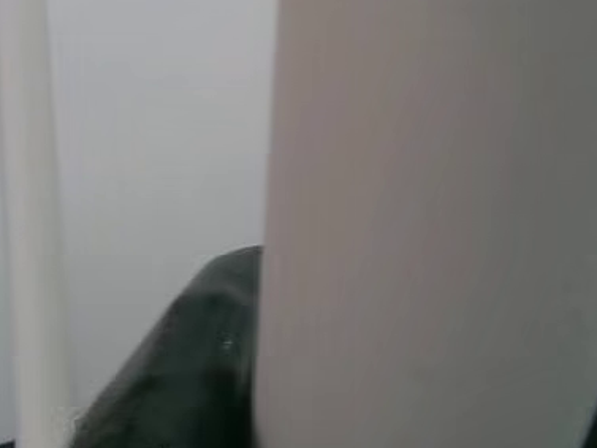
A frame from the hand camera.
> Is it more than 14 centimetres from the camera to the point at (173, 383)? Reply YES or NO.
NO
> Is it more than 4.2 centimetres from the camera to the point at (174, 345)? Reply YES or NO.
YES
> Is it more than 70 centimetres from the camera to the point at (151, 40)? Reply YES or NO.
NO
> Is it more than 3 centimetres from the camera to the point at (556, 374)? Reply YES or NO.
YES
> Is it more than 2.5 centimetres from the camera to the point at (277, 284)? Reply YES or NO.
YES
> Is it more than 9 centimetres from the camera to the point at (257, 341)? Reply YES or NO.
NO
